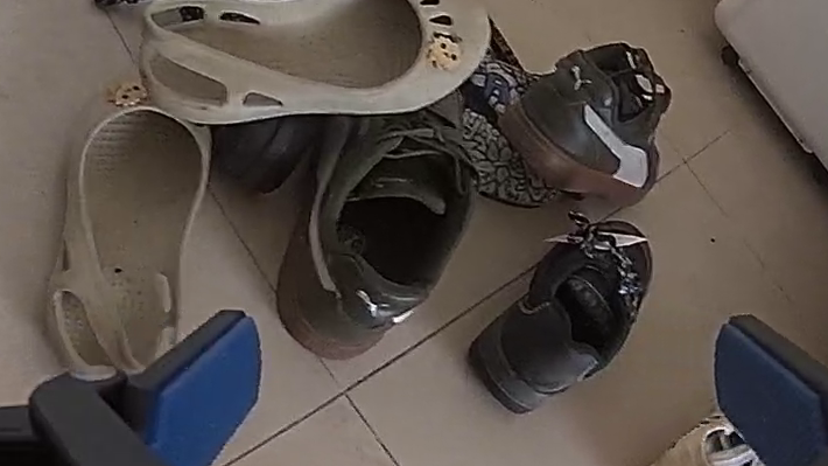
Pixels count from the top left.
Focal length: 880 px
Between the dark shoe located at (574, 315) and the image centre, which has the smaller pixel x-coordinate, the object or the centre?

the centre

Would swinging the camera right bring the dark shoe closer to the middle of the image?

yes

